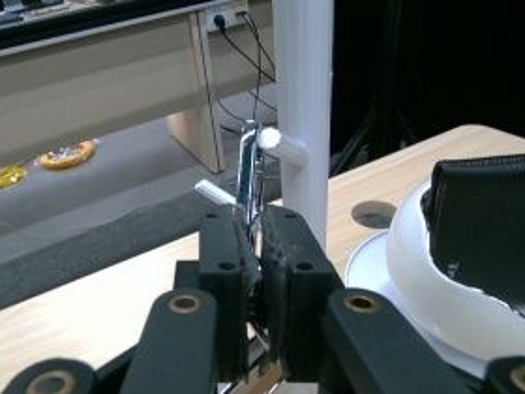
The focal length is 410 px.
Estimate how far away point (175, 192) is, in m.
1.72
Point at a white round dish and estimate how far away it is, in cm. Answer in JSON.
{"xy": [454, 310], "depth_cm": 22.9}
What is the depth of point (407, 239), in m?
0.25
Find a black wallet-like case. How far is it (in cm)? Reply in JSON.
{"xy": [522, 226], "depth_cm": 23.7}
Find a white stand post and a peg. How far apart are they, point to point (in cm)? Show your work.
White stand post: pixel (302, 98), depth ≈ 16.3 cm
Peg: pixel (280, 145), depth ≈ 14.3 cm
Offset in the image plane ≈ 2.5 cm
Depth offset = 16.3 - 14.3 = 2.0 cm
Straight-line distance = √(offset in the image plane² + depth offset²) = √(2.5² + 2.0²) = 3.2 cm
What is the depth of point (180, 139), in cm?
205.2
